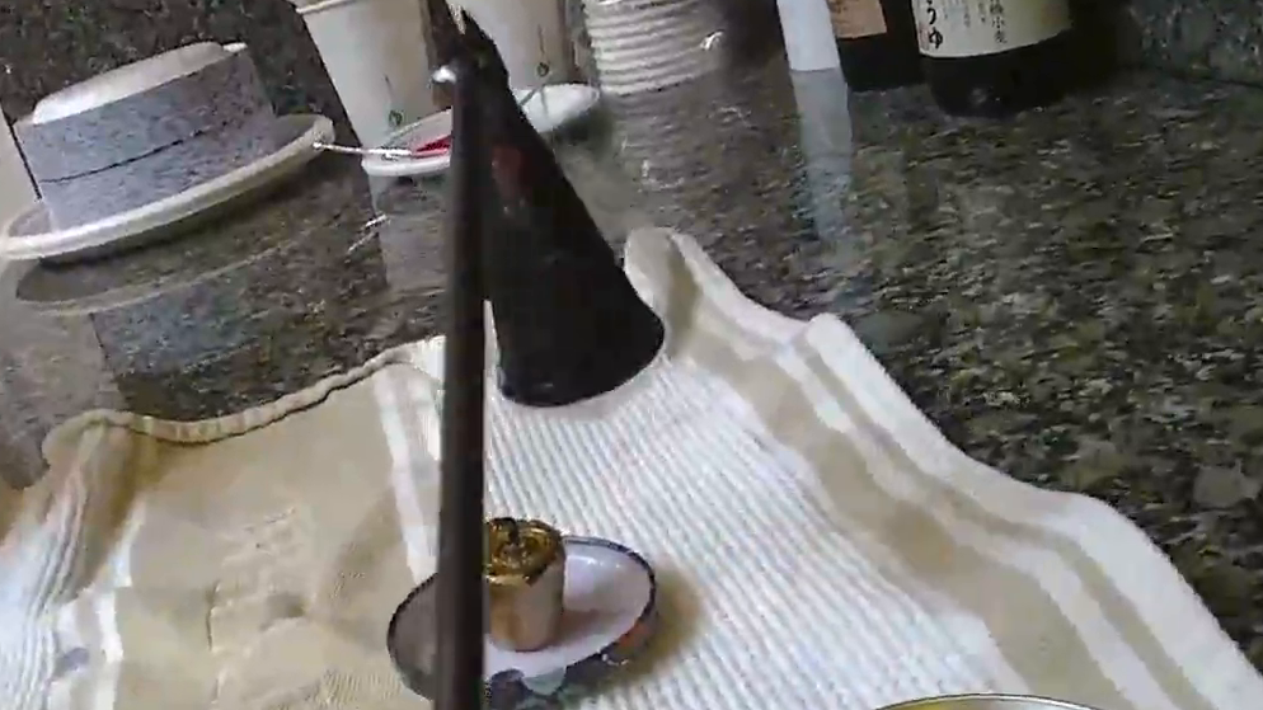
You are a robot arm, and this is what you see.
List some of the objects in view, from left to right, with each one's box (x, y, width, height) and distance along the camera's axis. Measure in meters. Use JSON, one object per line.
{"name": "small round plate", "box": [361, 81, 243, 98], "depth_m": 0.790}
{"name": "black cone", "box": [450, 19, 213, 387], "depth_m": 0.195}

